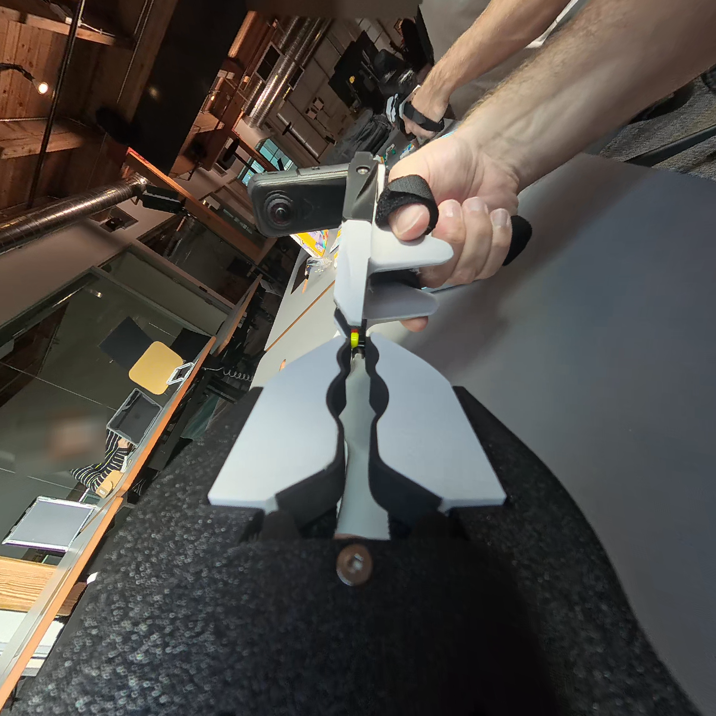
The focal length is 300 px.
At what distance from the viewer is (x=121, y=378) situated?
3828mm

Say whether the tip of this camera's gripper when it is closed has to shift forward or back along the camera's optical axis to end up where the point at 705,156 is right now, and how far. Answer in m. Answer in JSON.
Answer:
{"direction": "forward", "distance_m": 0.849}

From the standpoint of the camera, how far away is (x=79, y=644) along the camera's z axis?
0.146 ft

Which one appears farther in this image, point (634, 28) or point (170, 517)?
point (634, 28)

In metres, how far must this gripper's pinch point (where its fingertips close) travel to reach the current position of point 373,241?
0.06

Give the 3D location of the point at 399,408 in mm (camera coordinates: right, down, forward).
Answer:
(12, 15, 87)

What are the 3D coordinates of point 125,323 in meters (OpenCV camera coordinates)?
(-1.465, -0.217, 1.893)

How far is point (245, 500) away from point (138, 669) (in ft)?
0.09

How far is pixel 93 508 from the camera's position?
1.88 m

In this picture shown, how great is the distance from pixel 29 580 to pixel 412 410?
2580mm

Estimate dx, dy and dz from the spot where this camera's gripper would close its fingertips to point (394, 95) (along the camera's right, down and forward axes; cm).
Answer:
(10.0, -71.1, 68.0)

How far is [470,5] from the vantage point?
692mm

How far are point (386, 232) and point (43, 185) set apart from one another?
6.32m

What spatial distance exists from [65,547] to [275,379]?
99.93 inches

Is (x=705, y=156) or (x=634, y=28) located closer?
(x=634, y=28)

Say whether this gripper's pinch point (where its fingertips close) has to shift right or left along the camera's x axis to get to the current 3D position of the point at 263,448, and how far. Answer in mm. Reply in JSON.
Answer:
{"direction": "left", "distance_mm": 23}

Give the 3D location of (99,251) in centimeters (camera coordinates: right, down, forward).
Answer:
(-395.6, -162.3, 459.5)

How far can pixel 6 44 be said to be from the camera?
2696mm

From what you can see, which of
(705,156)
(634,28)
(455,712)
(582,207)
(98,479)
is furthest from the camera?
(98,479)

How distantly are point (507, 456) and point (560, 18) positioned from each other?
82.9 centimetres

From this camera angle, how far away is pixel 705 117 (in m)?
1.07

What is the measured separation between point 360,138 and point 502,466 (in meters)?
1.61

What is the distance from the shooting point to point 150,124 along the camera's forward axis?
13.487 ft

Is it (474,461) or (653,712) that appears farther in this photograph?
(474,461)

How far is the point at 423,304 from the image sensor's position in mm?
184

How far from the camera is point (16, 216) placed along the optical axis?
122.06 inches

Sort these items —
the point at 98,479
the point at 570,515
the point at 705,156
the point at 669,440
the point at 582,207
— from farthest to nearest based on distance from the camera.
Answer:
the point at 98,479, the point at 705,156, the point at 582,207, the point at 669,440, the point at 570,515
